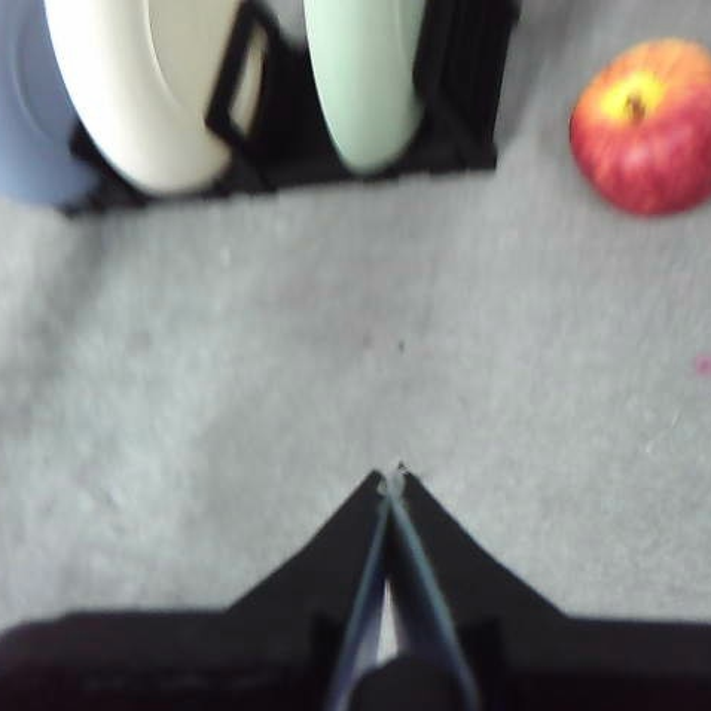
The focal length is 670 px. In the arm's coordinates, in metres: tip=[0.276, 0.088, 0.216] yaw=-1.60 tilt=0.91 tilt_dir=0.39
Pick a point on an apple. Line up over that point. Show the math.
Apple: at (655, 127)
Spot straight below the gripper: (609, 586)
Error right in the picture ≈ 0.057 m
Error up in the picture ≈ 0.176 m
Picture right, in the arm's axes = (cos(yaw), sin(yaw)) = (cos(-1.60), sin(-1.60)) = (-0.029, -1.000)
Picture up, in the arm's axes = (-sin(yaw), cos(yaw)) = (1.000, -0.029)
Move = error right × picture right + error up × picture up = 0.057 × (-0.029, -1.000) + 0.176 × (1.000, -0.029) = (0.174, -0.062) m
New position = tip + move = (0.276, 0.088) + (0.174, -0.062) = (0.450, 0.026) m
Distance to move = √(0.174² + (-0.062)²) = 0.185 m
Lined up before the move (within 0.02 m)? 0.185 ≥ 0.02, so no
